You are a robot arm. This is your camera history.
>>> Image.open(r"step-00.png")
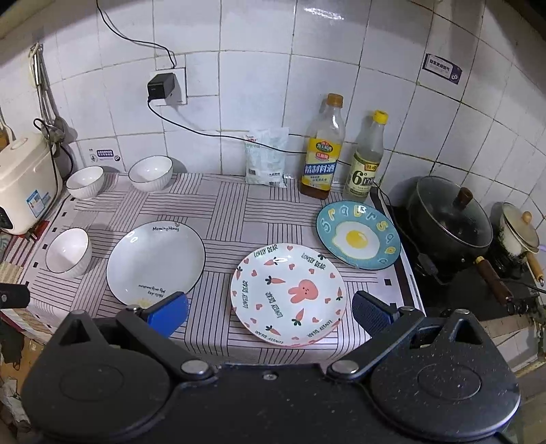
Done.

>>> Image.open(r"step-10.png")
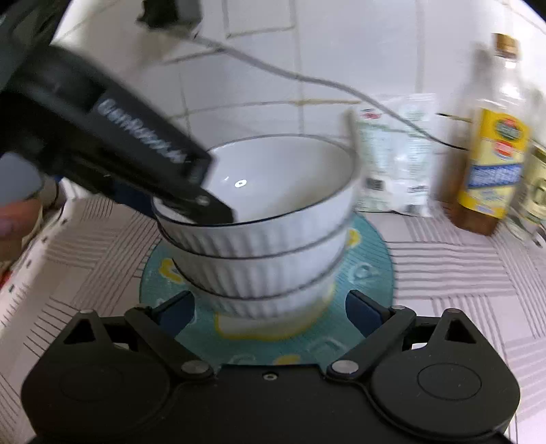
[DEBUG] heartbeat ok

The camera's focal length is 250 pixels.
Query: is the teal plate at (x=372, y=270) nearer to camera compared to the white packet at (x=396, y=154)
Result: Yes
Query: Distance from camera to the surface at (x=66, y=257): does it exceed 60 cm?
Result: No
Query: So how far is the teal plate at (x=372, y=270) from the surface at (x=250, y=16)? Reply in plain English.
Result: Somewhere around 30.1 cm.
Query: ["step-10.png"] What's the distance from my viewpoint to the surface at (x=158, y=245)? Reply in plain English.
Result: I'd say 21.9 cm.
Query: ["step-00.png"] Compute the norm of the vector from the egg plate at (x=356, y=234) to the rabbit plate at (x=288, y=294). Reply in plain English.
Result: Roughly 23.1 cm in a straight line.
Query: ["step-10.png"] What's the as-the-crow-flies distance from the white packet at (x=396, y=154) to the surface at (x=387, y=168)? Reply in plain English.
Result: Roughly 2.0 cm.
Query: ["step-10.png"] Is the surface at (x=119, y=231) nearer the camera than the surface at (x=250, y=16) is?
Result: No
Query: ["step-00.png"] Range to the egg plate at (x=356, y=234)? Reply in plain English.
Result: About 56.9 cm.
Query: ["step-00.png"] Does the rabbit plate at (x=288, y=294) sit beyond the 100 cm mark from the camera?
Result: No
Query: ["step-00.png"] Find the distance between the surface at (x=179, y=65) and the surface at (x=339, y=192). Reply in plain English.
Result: ~53.3 cm
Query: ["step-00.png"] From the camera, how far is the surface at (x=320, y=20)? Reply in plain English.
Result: The surface at (x=320, y=20) sits about 38.1 cm away.
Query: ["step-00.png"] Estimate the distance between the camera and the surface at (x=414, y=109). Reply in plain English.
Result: I'd estimate 51.4 cm.
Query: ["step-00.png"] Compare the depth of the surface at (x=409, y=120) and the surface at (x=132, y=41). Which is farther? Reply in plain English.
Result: The surface at (x=409, y=120), by depth.
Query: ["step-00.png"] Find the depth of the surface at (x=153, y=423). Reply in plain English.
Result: I'd estimate 3.6 cm.
